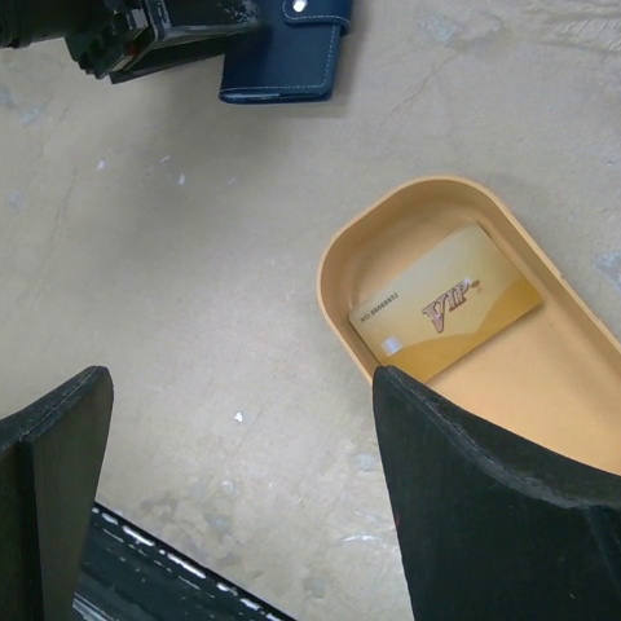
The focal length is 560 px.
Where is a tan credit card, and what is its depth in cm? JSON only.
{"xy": [459, 296], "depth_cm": 29.9}
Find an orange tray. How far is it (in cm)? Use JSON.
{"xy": [550, 381], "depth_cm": 28.5}
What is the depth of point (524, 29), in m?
0.309
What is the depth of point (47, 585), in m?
0.103
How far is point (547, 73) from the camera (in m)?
0.303
